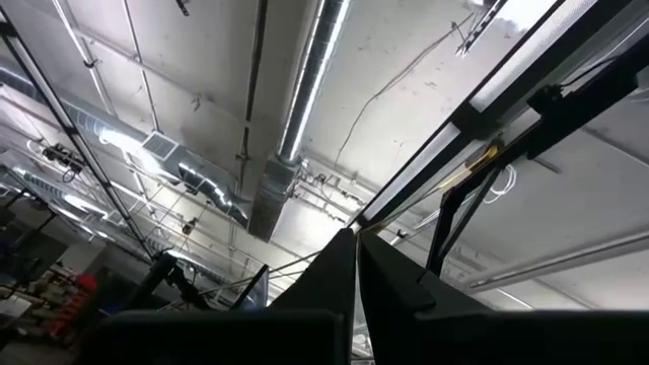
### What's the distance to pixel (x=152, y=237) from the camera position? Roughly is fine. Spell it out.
four hundred fifty-one centimetres

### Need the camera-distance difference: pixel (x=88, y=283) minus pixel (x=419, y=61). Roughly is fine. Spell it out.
two hundred thirty-four centimetres

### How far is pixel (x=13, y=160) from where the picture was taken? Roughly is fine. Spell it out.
four hundred three centimetres

